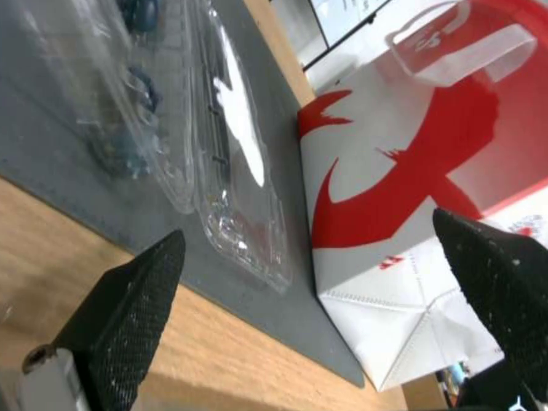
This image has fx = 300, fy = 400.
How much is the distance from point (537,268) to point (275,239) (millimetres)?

201 millimetres

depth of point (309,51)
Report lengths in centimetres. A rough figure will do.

289 centimetres

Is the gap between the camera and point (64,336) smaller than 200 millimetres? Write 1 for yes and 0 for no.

1

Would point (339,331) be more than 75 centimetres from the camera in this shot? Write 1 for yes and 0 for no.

0

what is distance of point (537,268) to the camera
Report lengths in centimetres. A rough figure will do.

8 centimetres

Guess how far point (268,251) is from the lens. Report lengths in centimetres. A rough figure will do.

24 centimetres

